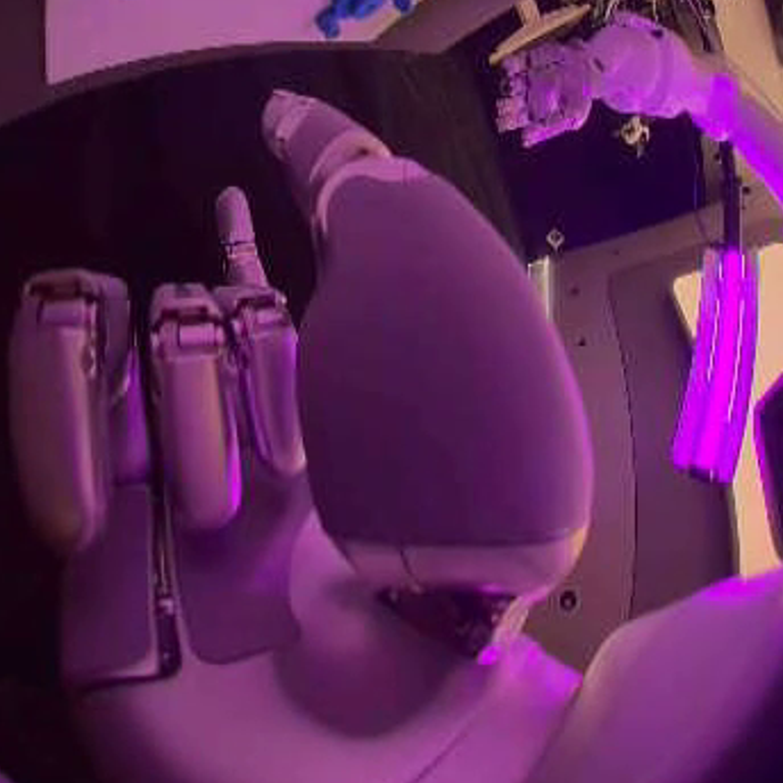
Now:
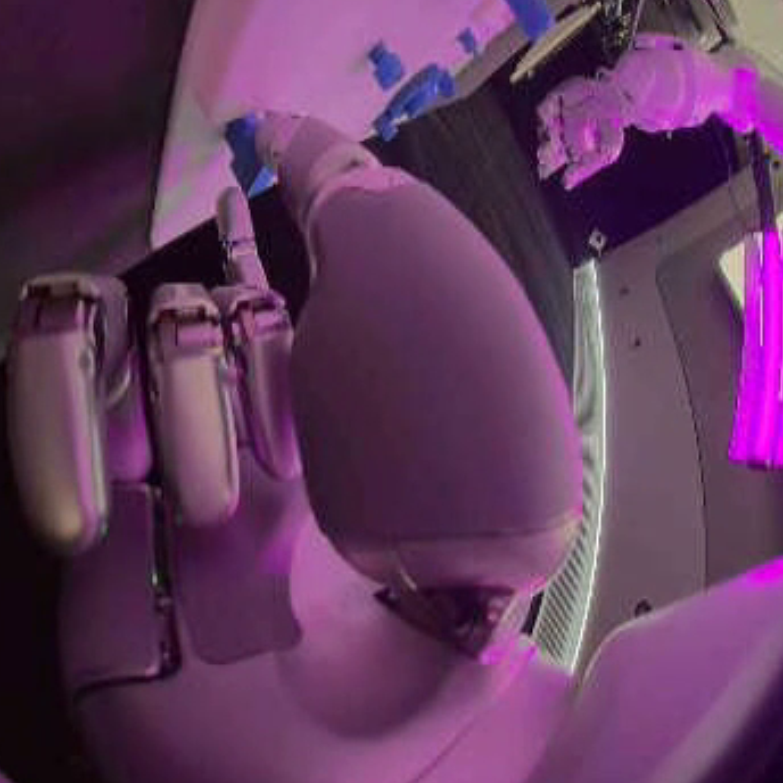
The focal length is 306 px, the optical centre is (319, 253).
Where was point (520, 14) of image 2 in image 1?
out of view
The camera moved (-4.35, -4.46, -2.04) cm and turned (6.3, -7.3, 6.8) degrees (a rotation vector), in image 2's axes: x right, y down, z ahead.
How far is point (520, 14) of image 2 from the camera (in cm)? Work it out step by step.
Match in image 1: out of view, so can't triangulate
Depth by eye ≈ 10.6 cm
